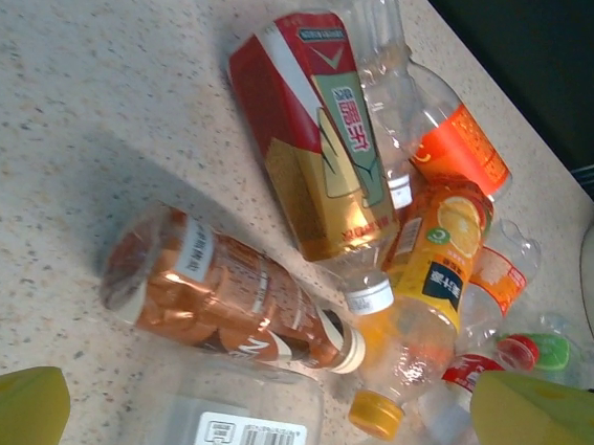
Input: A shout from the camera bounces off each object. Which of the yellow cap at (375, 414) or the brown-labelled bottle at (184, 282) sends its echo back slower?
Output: The yellow cap.
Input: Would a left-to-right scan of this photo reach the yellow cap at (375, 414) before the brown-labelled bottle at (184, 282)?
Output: No.
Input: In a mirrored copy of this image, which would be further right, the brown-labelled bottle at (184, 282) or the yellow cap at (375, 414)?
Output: The brown-labelled bottle.
